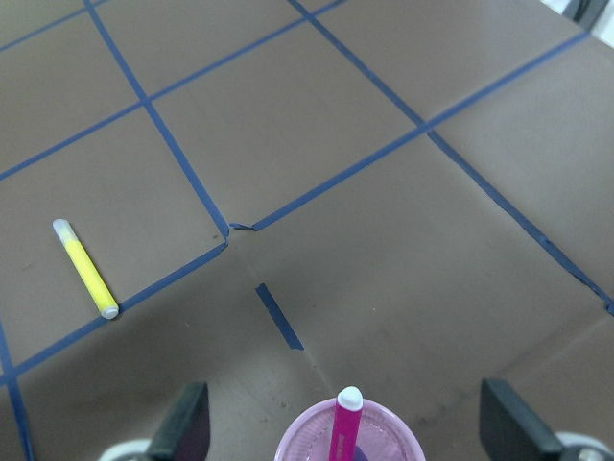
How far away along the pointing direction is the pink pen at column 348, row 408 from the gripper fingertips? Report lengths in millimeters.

About 89 millimeters.

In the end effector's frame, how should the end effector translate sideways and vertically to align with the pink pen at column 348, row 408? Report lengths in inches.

0.4 inches to the right; 2.0 inches down.

